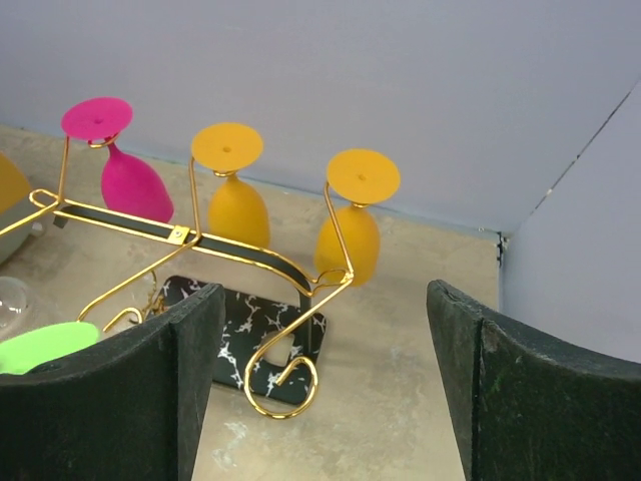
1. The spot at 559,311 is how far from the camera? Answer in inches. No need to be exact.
Approximately 21 in.
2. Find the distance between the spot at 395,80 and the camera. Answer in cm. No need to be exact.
About 56 cm.
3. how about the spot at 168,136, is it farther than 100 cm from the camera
No.
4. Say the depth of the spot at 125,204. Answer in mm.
Its depth is about 503 mm.
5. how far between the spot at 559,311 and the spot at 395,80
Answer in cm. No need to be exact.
About 39 cm, straight-line.
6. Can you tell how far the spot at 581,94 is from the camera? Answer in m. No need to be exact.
Close to 0.51 m.
